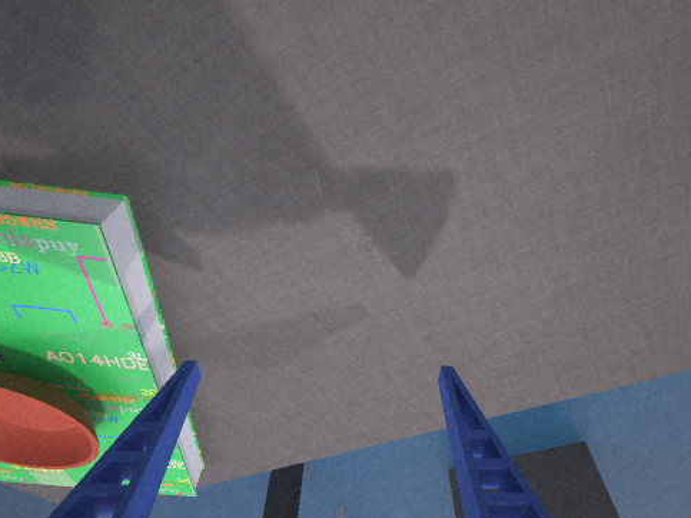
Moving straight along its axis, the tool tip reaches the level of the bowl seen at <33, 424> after 2.7cm.
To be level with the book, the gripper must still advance 2.4cm.
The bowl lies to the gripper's left.
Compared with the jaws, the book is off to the left.
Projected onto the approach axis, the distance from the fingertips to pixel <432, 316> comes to 4.2cm.
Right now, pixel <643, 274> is 12.9cm from the gripper tips.
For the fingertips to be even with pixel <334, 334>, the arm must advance 4.4cm.
